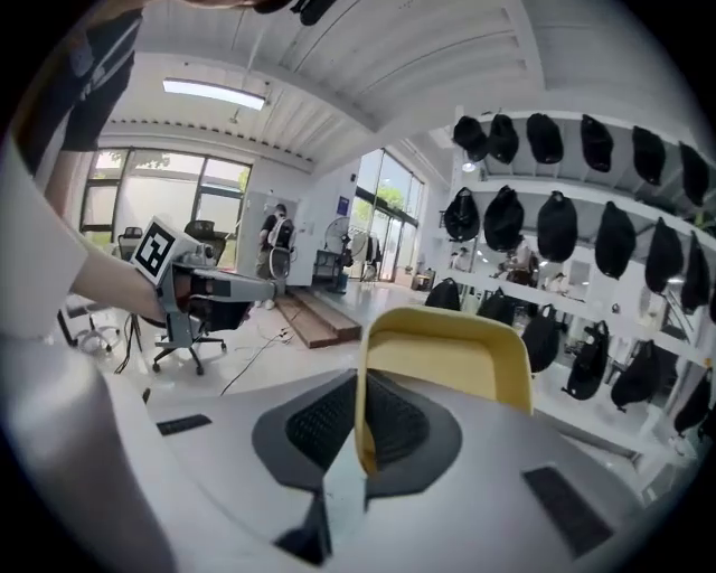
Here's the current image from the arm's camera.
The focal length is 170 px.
Is the spot at (242, 157) located more distant from the camera compared to the spot at (424, 184)?
=> no
Estimate the depth separation of the spot at (350, 268) relative to the spot at (246, 216). Reply in plain English.
=> Something like 2.33 meters.
How far apart, point to point, are the spot at (246, 216) and the spot at (320, 290)? Reply in plain English.
=> Roughly 1.74 meters in a straight line.
